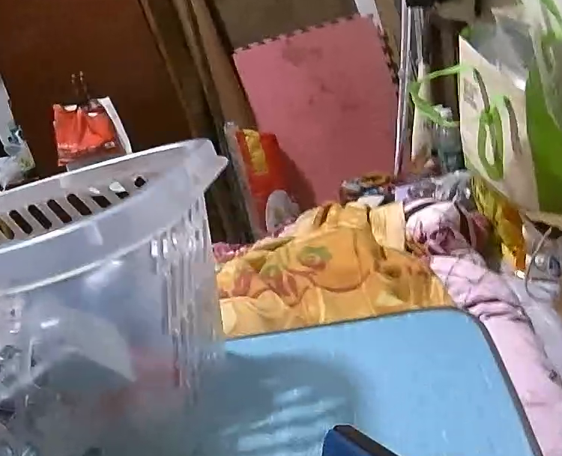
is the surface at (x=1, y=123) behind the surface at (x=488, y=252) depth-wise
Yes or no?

Yes

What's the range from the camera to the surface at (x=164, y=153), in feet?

1.1

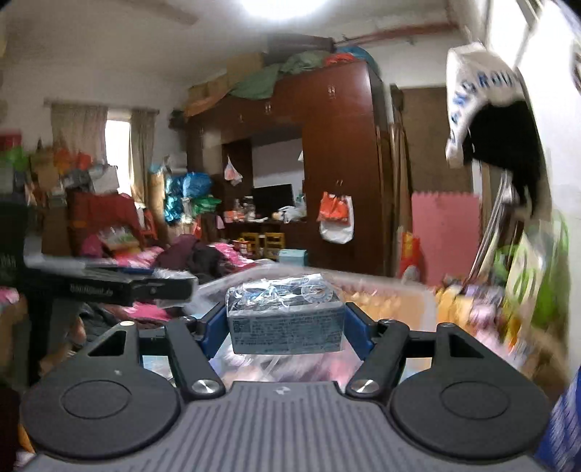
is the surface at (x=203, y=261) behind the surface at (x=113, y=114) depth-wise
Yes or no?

No

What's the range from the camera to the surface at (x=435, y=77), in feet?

7.2

